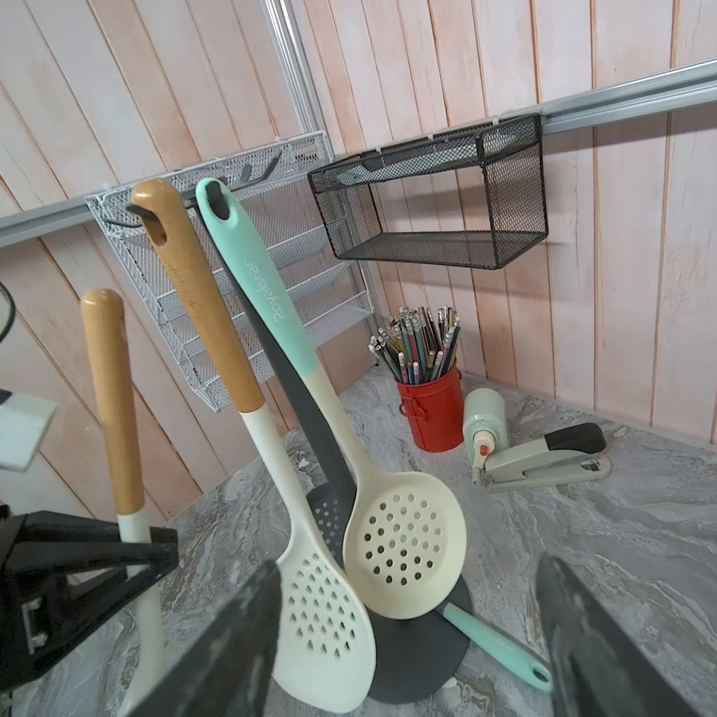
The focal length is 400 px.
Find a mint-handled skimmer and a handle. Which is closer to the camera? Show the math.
Mint-handled skimmer: pixel (403, 546), depth ~ 33.1 cm
Handle: pixel (100, 305), depth ~ 20.6 cm
Compare the depths: 20.6 < 33.1
Answer: handle
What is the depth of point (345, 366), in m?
0.86
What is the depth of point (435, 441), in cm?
59.4
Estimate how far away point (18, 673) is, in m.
0.20
